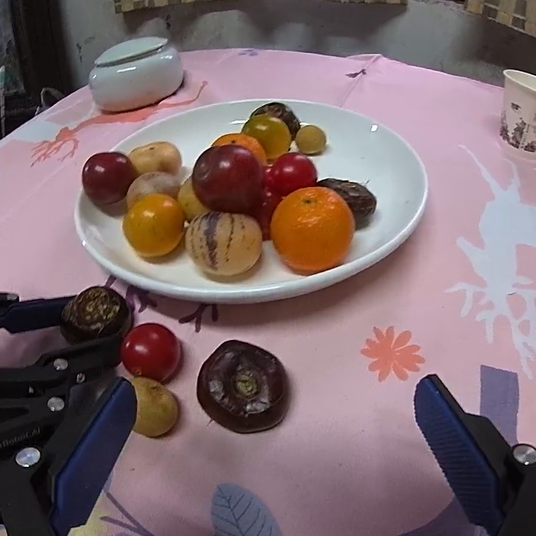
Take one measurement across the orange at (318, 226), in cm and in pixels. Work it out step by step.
Physical span ≈ 4.5 cm
Edge pixels: (275, 248), (350, 211)
Span in the image = √((350 - 275)² + (248 - 211)²) = 84 px
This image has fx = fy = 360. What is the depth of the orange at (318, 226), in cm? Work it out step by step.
Depth = focal length × physical span / span in the image = 360 × 4.5 / 84 = 19.3 cm
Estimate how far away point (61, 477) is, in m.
0.06
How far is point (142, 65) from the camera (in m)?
0.39
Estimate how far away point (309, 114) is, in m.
0.33
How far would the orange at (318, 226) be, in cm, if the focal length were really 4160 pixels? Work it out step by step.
Depth = focal length × physical span / span in the image = 4160 × 4.5 / 84 = 222.9 cm
